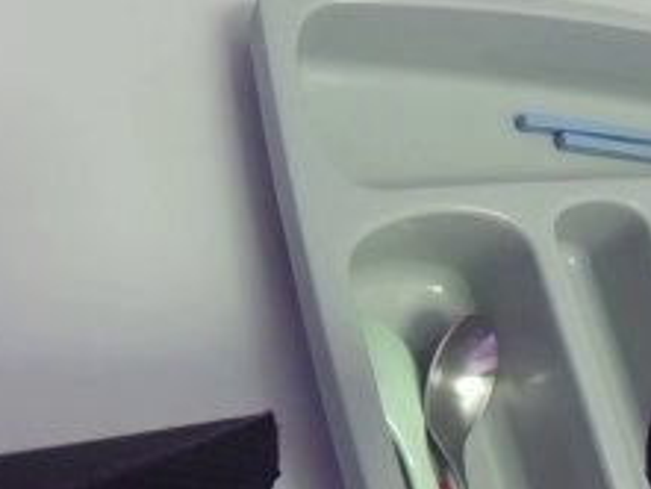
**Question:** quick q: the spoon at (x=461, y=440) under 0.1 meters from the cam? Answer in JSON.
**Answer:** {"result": false}

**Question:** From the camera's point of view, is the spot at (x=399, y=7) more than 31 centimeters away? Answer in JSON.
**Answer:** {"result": false}

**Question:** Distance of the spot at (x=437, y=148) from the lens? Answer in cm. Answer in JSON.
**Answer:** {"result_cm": 24.6}

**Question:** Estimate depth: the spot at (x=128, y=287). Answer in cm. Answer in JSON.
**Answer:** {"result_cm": 18.5}

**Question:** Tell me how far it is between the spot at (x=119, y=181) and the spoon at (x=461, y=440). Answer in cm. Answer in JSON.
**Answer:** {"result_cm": 12.8}

